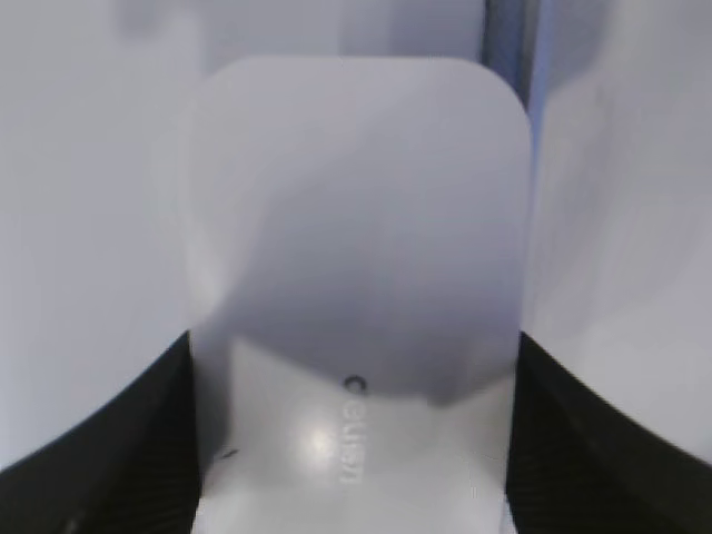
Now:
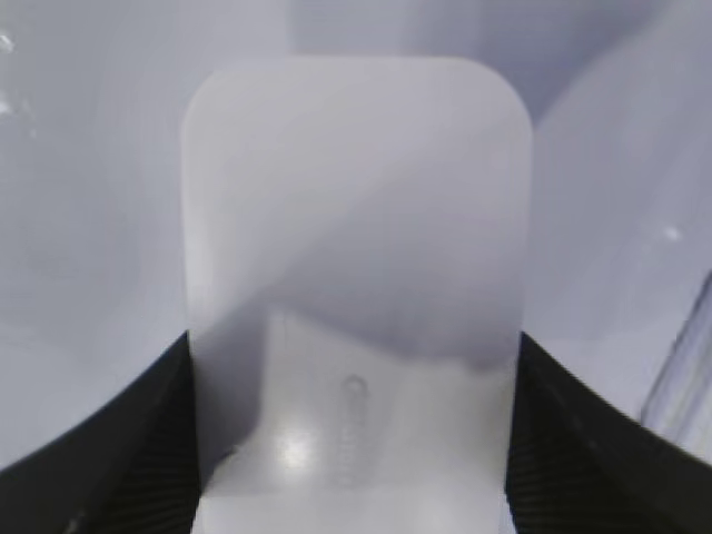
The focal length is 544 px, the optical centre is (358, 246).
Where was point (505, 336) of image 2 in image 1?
moved
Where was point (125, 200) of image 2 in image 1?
out of view
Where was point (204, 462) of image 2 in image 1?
on the gripper
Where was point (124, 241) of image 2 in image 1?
out of view
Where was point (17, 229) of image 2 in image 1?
out of view
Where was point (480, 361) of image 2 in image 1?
moved
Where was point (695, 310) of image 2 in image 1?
out of view
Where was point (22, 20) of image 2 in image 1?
out of view
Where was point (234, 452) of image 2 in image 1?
moved
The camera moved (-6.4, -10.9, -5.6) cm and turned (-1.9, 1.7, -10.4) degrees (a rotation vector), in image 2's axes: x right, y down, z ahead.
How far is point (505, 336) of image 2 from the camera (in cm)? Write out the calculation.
In image 1: it moved, so can't triangulate
Depth by eye ≈ 10.3 cm
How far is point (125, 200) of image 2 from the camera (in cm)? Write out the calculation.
In image 1: out of view, so can't triangulate
Depth by eye ≈ 17.8 cm
